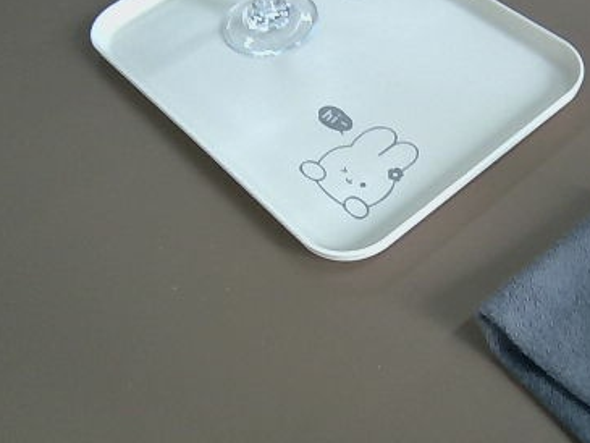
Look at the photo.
the spot at pixel (112, 375) further than 7 inches from cam
Answer in JSON. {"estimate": true}
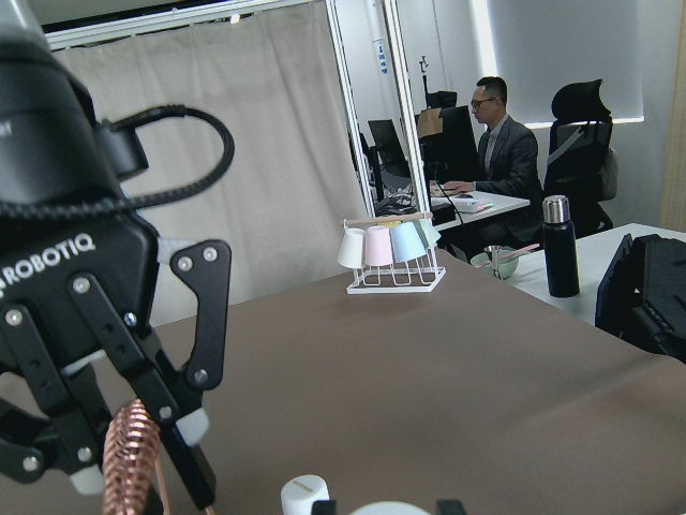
the spot at pixel (135, 237) further than 20 inches from cam
Answer in JSON. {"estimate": false}
